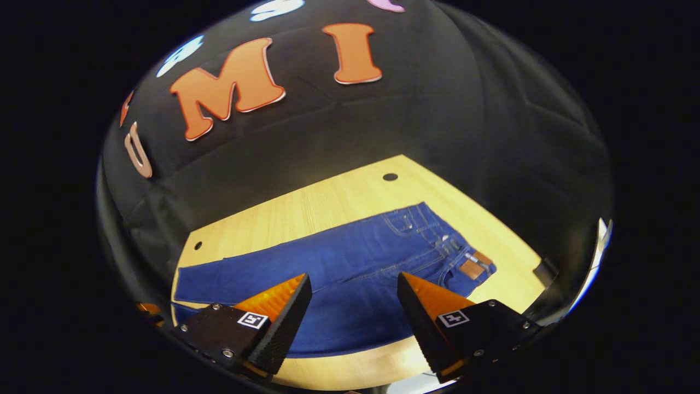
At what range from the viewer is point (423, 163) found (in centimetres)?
71.6

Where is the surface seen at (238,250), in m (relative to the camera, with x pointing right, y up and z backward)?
(-0.358, -0.175, -0.450)

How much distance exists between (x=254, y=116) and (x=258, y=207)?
0.385m

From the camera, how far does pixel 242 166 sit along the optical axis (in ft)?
1.509

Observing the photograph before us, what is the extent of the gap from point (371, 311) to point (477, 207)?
0.400 m

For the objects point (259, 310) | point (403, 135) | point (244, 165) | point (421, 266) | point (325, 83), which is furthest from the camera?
point (403, 135)

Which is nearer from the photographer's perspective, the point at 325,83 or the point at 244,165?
the point at 325,83

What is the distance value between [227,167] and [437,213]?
631 mm

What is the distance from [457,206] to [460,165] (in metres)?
0.413

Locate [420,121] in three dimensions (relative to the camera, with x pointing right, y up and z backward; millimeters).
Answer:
(258, 335, -548)

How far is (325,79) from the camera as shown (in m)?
0.351

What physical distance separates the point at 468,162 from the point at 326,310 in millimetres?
829

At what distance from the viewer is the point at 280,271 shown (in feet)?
1.067

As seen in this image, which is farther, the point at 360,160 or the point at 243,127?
the point at 360,160

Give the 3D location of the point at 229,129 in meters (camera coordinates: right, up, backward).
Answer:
(-0.336, 0.226, -0.356)

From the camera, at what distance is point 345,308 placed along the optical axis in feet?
0.804

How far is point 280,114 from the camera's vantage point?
39.0 cm

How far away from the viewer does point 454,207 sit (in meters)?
0.414

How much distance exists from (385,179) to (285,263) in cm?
42.2

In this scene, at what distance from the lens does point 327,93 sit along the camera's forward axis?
38.8 cm

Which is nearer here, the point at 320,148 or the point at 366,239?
the point at 366,239

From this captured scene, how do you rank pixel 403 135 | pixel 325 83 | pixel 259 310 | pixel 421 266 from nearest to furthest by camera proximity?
pixel 259 310 → pixel 421 266 → pixel 325 83 → pixel 403 135

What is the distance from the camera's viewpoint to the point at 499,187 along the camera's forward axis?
60.2cm
